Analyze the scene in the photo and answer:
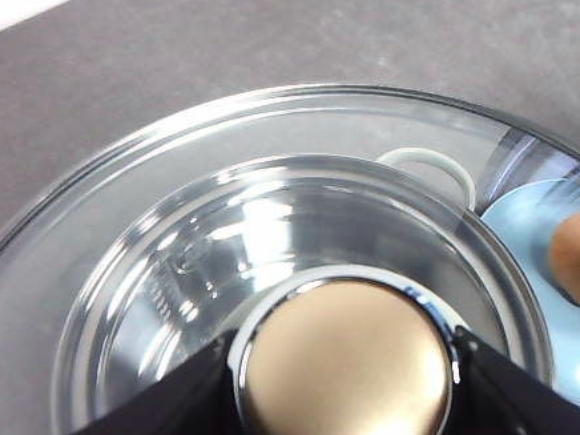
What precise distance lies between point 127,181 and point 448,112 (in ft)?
0.34

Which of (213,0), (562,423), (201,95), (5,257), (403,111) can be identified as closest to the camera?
(562,423)

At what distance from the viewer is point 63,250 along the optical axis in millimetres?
177

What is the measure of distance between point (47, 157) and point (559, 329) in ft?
1.47

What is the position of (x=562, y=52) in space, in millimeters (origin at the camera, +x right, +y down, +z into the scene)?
(280, -171, 605)

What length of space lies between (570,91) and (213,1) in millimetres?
384

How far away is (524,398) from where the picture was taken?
0.09 metres

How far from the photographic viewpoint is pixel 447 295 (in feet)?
0.62

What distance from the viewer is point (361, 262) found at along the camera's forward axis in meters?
0.19

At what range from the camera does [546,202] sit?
0.49m

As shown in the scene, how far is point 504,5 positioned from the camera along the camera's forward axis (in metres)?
0.65

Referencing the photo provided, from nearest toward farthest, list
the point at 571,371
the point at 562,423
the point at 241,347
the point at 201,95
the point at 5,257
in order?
the point at 562,423, the point at 241,347, the point at 5,257, the point at 571,371, the point at 201,95

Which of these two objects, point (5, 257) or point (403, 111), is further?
point (403, 111)

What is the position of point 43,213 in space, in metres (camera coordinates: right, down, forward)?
(-0.068, -0.001, 0.177)

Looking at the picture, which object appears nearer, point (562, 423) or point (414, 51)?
point (562, 423)

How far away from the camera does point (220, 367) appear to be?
0.11 meters

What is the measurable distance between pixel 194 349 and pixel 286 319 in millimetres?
82

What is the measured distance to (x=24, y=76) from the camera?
0.61 m

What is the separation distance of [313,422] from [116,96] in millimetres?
537

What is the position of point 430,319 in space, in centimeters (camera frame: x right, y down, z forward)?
(2.6, 1.9, 10.8)

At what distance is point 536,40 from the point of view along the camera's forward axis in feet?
2.02

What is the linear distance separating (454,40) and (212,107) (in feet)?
1.63
